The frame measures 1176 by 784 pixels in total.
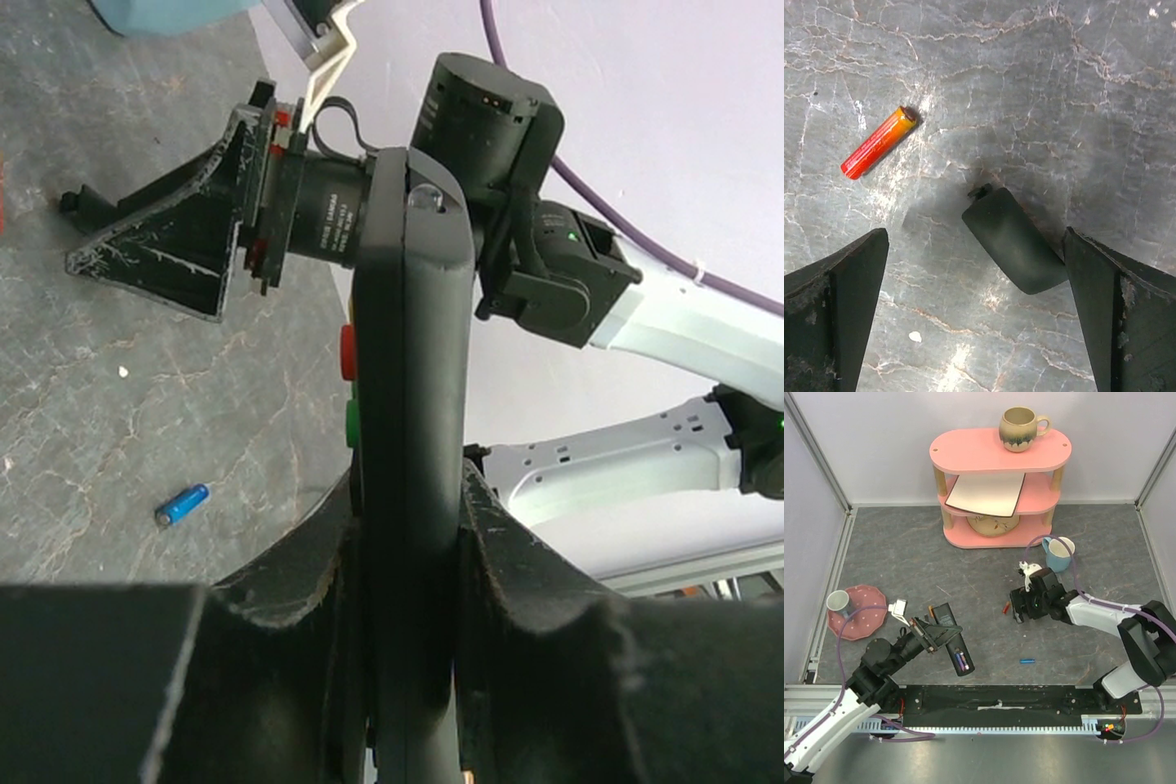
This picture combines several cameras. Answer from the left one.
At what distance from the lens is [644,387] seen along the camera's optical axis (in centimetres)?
79.7

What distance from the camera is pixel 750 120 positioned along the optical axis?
711mm

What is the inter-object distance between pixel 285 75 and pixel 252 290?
386 mm

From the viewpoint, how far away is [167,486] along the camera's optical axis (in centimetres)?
37.2

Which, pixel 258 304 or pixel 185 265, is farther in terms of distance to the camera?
pixel 258 304

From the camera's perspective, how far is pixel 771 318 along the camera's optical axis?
401mm

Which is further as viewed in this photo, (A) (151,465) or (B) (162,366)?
(B) (162,366)

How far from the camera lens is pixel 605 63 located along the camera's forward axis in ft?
2.393

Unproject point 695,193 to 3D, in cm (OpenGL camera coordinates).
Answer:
(35.8, 23.4, -73.7)

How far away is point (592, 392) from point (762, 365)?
403mm

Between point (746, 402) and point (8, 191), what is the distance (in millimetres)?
488

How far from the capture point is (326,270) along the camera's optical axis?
30.99 inches

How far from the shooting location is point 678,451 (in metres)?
0.472

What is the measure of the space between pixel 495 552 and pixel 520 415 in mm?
760

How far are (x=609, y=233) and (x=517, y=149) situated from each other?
0.097m

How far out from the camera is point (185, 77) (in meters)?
0.544

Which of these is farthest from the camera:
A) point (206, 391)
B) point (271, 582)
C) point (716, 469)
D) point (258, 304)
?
point (258, 304)

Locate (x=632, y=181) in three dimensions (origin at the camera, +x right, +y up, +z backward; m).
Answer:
(0.287, 0.252, -0.747)

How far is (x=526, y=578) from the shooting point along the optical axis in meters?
0.078

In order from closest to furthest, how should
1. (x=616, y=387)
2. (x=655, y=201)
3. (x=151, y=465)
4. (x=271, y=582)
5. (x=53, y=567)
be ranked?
1. (x=271, y=582)
2. (x=53, y=567)
3. (x=151, y=465)
4. (x=655, y=201)
5. (x=616, y=387)

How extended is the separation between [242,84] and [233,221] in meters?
0.465

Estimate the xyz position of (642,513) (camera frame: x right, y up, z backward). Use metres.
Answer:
(0.325, -0.158, -0.814)

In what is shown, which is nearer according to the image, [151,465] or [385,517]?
[385,517]
